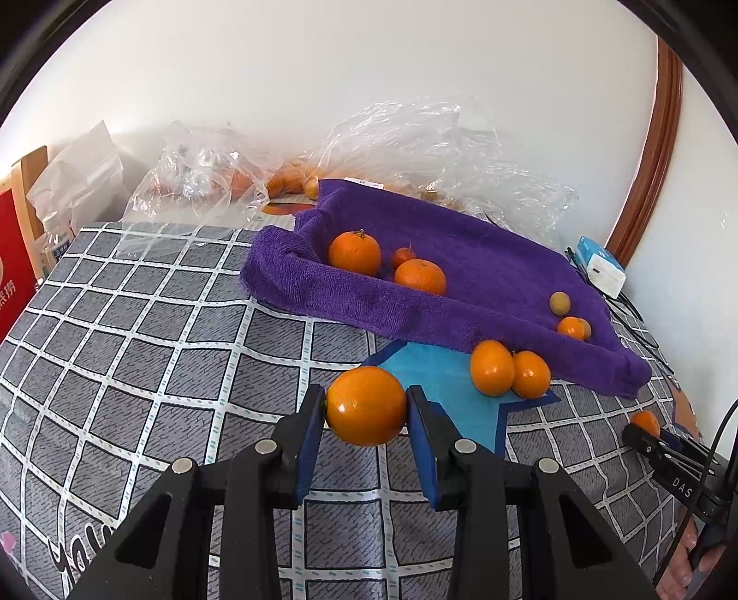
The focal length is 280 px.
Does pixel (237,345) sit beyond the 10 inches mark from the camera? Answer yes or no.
no

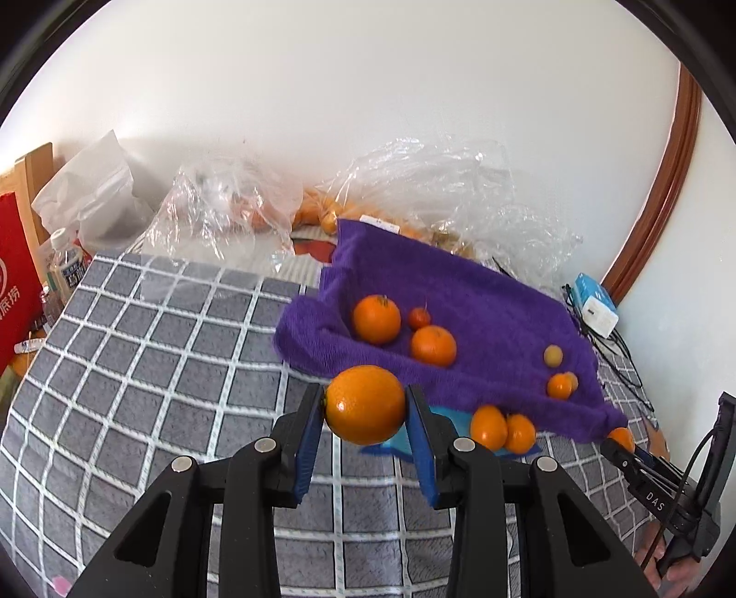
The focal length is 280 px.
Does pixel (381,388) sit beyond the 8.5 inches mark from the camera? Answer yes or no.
no

